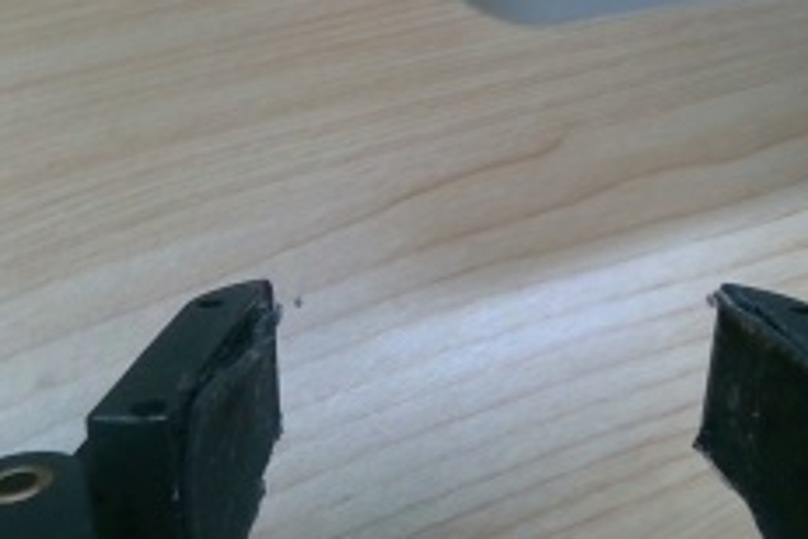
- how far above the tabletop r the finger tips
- 34 millimetres.
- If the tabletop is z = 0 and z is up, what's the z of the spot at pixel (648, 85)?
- 0 millimetres.
